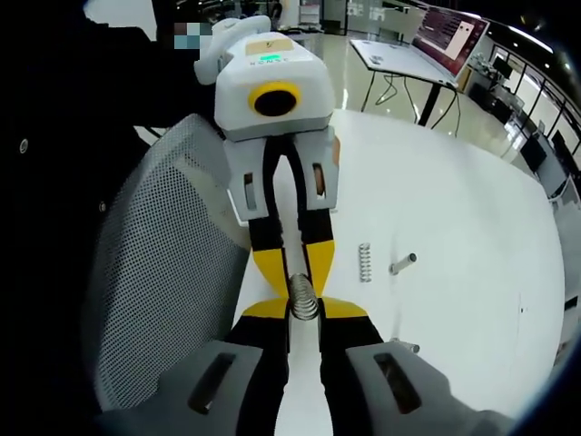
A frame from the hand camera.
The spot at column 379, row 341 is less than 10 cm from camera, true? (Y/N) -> Y
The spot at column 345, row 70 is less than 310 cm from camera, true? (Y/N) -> Y
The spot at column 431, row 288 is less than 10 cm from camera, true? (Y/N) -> N
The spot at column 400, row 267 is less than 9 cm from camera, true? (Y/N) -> N
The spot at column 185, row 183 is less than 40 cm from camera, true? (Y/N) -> Y
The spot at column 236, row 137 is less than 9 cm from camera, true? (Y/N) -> N
